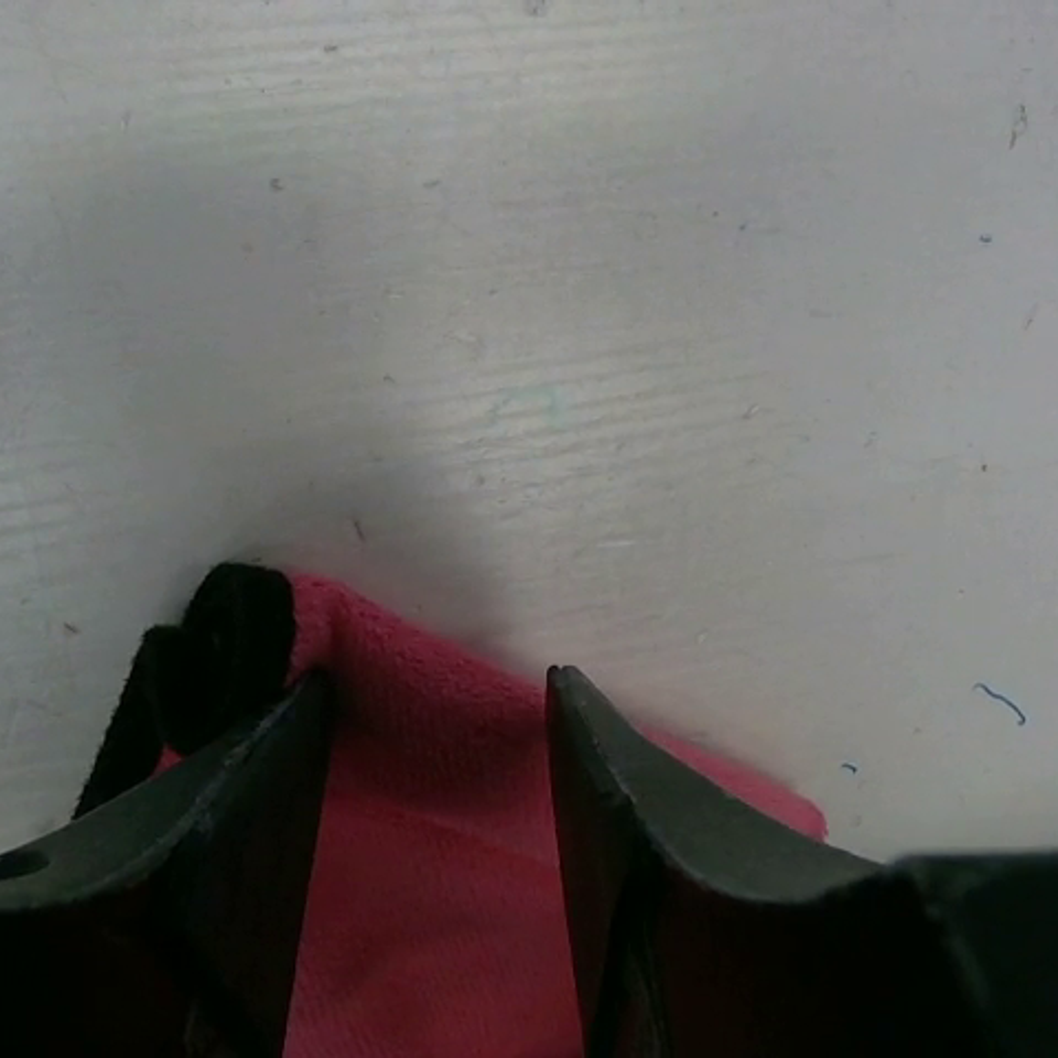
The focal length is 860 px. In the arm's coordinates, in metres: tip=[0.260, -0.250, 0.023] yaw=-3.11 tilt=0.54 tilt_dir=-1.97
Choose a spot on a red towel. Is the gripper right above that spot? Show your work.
Red towel: at (428, 884)
Where the gripper would land: (435, 671)
Offset right in the picture ≈ 0.000 m
Offset up in the picture ≈ -0.057 m
Picture right, in the arm's axes = (cos(yaw), sin(yaw)) = (cos(-3.11), sin(-3.11)) = (-1.000, -0.032)
Picture up, in the arm's axes = (-sin(yaw), cos(yaw)) = (0.032, -1.000)
Move = offset right × picture right + offset up × picture up = 0.000 × (-1.000, -0.032) + (-0.057) × (0.032, -1.000) = (-0.002, 0.057) m
Goal = tip + move = (0.260, -0.250) + (-0.002, 0.057) = (0.258, -0.193) m
Distance to move = √((-0.002)² + 0.057²) = 0.057 m
Lined up (within 0.02 m)? 0.057 ≥ 0.02, so no
